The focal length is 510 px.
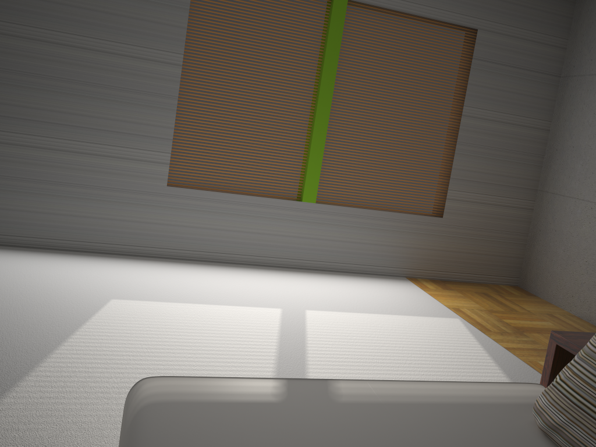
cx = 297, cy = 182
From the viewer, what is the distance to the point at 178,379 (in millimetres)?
1628

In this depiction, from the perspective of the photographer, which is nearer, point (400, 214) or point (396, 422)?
point (396, 422)

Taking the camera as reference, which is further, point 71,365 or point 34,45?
point 34,45

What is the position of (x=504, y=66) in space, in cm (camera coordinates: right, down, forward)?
(212, -119, 528)

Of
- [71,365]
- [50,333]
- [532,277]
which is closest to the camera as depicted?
[71,365]

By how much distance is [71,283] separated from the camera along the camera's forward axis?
147 inches

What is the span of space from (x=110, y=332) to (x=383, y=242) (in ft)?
9.66

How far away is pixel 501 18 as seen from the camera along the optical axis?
5.19 m

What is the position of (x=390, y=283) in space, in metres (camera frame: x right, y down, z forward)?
(0.90, 0.99, 5.01)

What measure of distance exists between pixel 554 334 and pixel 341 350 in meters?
1.53

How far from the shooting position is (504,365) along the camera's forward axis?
3.46 m

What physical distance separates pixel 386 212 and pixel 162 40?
2.66m

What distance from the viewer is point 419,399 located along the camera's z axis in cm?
174

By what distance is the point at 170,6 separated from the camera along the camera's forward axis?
439 centimetres

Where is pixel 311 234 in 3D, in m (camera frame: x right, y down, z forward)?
(0.13, 0.51, 5.01)

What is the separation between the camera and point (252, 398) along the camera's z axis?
1583mm

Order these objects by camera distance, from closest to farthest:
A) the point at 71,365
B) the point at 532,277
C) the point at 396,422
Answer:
the point at 396,422
the point at 71,365
the point at 532,277

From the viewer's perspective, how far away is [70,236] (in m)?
4.45

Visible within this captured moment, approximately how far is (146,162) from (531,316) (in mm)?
3705

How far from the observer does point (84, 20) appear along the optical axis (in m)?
4.24

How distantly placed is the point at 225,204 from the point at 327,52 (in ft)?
5.57

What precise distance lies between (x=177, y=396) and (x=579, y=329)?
13.6ft

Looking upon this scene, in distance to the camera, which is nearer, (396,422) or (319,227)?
(396,422)
